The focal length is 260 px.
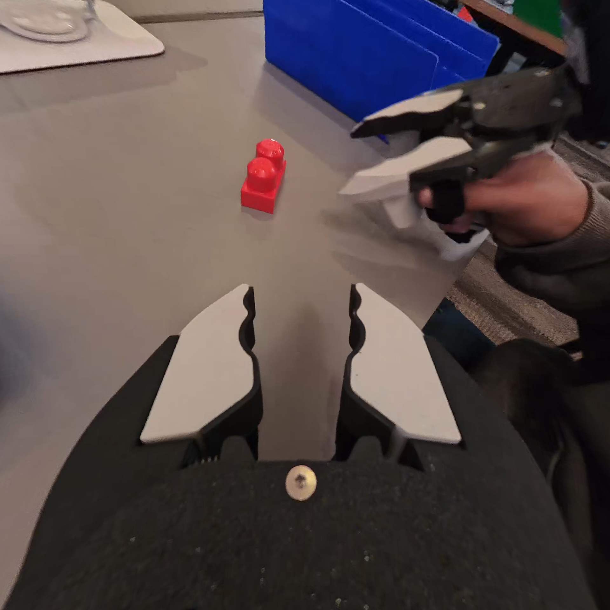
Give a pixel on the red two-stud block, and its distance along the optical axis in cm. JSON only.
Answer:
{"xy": [263, 180], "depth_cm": 22.6}

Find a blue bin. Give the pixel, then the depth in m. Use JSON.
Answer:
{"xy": [363, 59], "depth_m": 0.318}

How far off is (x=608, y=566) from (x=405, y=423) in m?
0.26

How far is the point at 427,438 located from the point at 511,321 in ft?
4.96

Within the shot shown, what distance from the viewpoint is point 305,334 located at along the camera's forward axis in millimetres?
200

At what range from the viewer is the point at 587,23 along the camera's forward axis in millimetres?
126

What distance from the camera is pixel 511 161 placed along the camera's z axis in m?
0.19

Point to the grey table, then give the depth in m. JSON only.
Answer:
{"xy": [115, 198], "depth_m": 0.224}

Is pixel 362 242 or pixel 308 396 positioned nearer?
pixel 308 396

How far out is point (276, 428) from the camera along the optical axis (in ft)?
0.54

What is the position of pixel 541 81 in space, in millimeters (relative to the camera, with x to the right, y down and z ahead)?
(156, -147, 169)

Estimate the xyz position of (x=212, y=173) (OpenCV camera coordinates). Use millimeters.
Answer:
(-95, -136, 264)

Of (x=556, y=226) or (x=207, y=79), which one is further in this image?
(x=207, y=79)

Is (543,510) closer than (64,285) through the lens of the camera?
Yes

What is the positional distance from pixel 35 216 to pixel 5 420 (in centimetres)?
15.2

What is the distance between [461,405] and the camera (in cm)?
6.7

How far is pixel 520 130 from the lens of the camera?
0.516 ft

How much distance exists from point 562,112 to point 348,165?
0.21 metres

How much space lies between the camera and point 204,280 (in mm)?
204

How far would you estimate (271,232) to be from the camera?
0.795 ft
